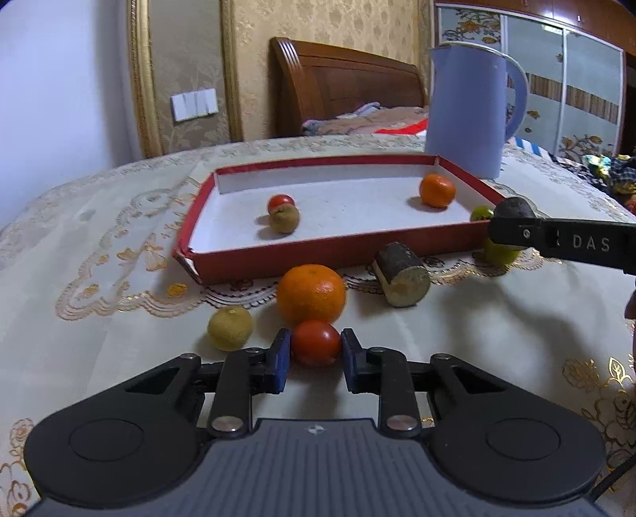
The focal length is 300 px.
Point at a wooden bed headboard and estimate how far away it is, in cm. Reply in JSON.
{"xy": [346, 84], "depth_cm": 138.0}
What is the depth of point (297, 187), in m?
0.369
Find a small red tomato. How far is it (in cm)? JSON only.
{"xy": [316, 341], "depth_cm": 14.2}
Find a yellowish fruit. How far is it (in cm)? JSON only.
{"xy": [229, 328], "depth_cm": 16.1}
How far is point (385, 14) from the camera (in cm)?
159.4
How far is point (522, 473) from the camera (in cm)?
3.6
